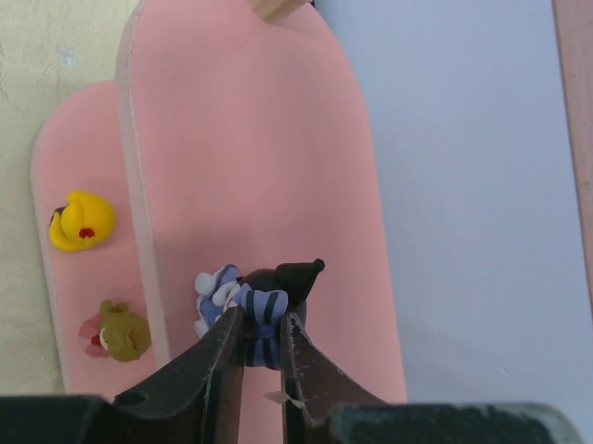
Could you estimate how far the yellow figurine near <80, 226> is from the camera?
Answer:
25.6 centimetres
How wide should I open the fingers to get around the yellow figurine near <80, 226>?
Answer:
3.1 centimetres
